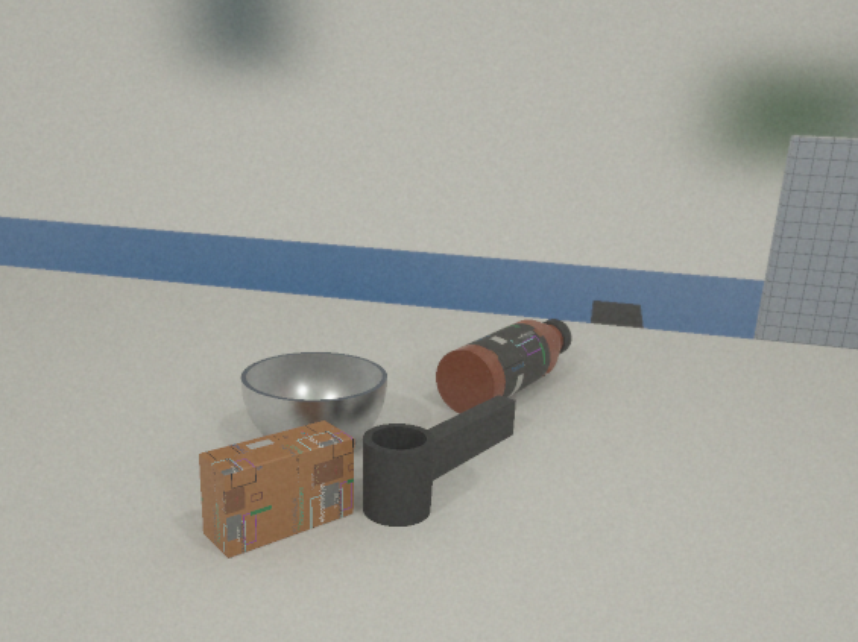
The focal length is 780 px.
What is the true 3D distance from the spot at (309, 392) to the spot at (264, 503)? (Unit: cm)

15 cm

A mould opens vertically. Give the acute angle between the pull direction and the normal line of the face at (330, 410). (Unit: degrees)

87°

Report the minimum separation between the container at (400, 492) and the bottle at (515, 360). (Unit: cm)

12 cm

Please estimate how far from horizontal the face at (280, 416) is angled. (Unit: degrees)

82°

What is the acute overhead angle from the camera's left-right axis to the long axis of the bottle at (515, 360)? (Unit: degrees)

56°

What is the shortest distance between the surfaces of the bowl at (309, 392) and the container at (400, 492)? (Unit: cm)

3 cm

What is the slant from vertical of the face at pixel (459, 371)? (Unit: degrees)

0°

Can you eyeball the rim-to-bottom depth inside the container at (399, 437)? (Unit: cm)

3 cm

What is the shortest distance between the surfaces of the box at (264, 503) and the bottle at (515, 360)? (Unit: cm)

15 cm

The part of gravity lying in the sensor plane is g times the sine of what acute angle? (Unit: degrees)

74°

